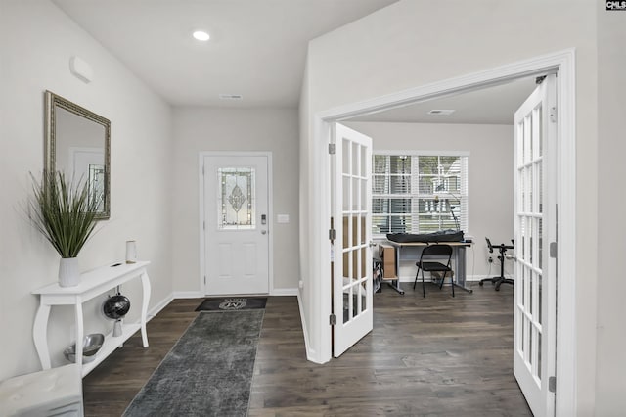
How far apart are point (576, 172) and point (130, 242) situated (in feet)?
10.6

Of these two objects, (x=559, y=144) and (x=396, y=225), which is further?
(x=396, y=225)

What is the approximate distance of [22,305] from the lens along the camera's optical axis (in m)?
1.81

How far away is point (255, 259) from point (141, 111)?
2320 mm

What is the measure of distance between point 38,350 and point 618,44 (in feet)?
11.1

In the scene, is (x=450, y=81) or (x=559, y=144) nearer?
(x=559, y=144)

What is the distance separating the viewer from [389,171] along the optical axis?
16.8 ft

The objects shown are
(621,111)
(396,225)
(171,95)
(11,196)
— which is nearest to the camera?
(621,111)

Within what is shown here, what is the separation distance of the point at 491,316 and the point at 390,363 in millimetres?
1767

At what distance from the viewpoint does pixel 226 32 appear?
2.41 m

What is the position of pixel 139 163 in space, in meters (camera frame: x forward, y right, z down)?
(3.26, -1.85, -0.48)

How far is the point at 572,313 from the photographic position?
1.40m

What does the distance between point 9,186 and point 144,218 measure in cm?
166

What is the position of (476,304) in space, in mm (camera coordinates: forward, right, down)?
(3920, 2105, 1238)

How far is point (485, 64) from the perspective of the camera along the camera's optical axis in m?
1.62

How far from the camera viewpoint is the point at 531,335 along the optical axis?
190cm

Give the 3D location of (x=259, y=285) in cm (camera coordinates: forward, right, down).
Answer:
(436, -76, 110)

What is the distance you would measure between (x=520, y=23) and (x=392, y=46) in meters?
0.74

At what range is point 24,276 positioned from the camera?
5.97 ft

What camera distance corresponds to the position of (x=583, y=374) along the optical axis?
54.9 inches

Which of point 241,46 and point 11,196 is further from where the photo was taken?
point 241,46

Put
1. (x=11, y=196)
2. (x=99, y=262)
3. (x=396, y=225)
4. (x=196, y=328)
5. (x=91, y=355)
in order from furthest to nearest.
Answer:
(x=396, y=225), (x=196, y=328), (x=99, y=262), (x=91, y=355), (x=11, y=196)

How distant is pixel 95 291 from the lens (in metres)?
2.07
